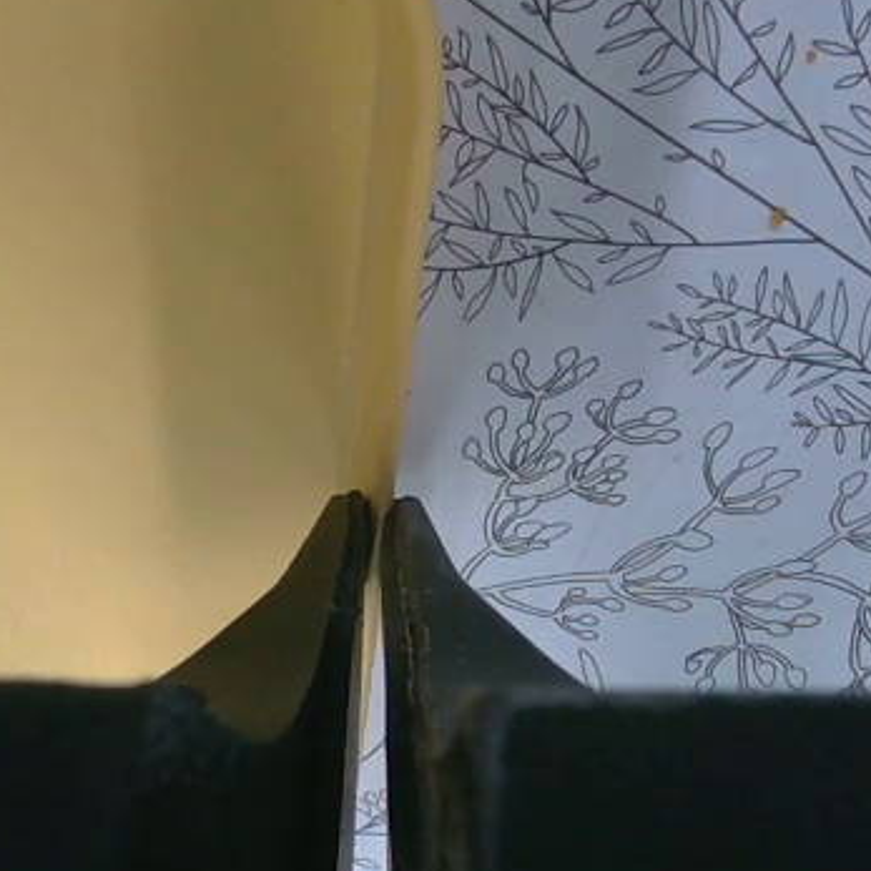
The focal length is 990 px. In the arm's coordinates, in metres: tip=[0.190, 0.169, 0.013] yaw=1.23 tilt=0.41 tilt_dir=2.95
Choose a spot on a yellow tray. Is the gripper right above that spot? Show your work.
Yellow tray: pixel (6, 111)
Spot straight below the gripper: (380, 489)
Error right in the picture ≈ -0.050 m
Error up in the picture ≈ 0.060 m
Picture right, in the arm's axes = (cos(yaw), sin(yaw)) = (cos(1.23), sin(1.23)) = (0.334, 0.942)
Picture up, in the arm's axes = (-sin(yaw), cos(yaw)) = (-0.942, 0.334)
Move = error right × picture right + error up × picture up = -0.050 × (0.334, 0.942) + 0.060 × (-0.942, 0.334) = (-0.073, -0.027) m
Target = tip + move = (0.190, 0.169) + (-0.073, -0.027) = (0.117, 0.142) m
Length of the move = √((-0.073)² + (-0.027)²) = 0.078 m
Lined up (within 0.02 m)? 0.078 ≥ 0.02, so no
